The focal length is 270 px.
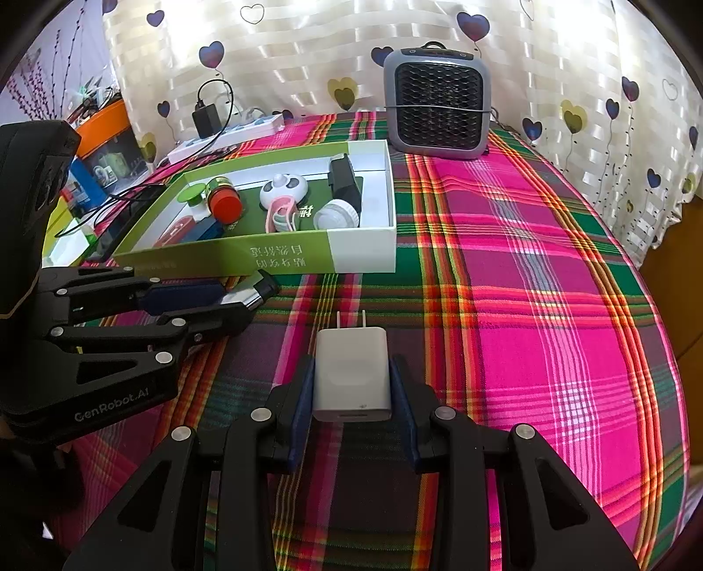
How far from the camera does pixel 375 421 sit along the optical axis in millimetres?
111

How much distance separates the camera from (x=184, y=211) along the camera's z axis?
0.849 feet

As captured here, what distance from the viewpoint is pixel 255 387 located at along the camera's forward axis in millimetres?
127

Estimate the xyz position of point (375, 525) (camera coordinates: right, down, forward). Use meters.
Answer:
(0.011, 0.095, 0.081)

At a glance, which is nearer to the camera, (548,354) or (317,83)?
(548,354)

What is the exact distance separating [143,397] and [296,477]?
0.072 metres

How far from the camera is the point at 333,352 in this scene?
11.4cm

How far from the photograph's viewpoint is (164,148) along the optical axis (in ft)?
1.518

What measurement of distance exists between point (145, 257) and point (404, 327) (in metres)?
0.197

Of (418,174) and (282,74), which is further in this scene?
(282,74)

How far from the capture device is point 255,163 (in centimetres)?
25.1

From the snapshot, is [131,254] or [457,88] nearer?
[131,254]

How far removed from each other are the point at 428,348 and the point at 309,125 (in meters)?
0.457

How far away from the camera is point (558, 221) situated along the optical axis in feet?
0.611

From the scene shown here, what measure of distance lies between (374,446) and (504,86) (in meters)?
0.583

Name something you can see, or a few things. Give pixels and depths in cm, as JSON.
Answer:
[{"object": "white plug charger", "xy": [352, 374], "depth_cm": 10.7}]

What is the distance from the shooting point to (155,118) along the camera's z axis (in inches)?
15.71

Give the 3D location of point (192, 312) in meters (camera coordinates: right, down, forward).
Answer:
(-0.078, 0.009, 0.117)
